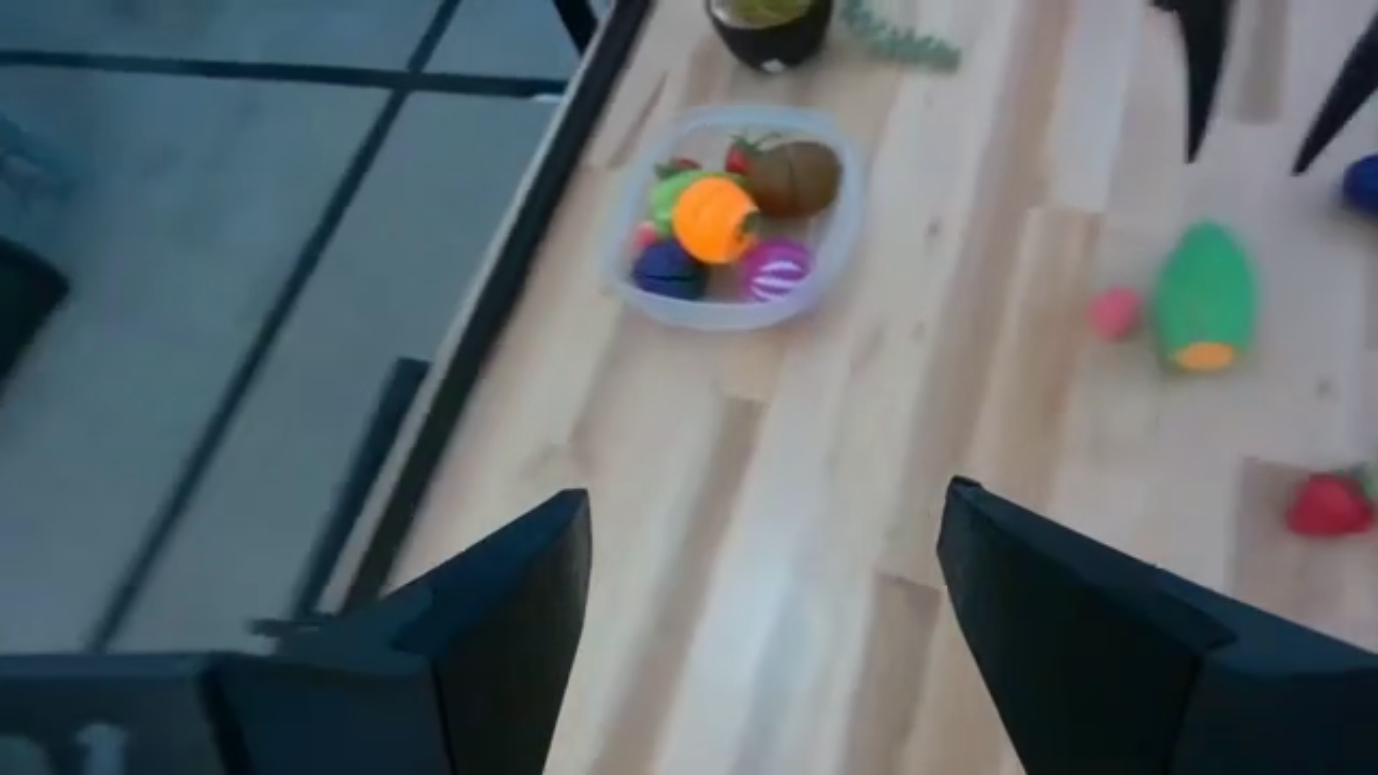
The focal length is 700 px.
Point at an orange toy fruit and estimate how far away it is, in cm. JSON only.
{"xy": [715, 216], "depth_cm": 43.9}
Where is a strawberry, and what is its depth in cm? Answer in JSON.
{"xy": [1331, 509], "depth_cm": 33.5}
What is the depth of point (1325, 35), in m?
0.451
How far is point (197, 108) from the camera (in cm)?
233.8
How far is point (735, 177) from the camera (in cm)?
46.7
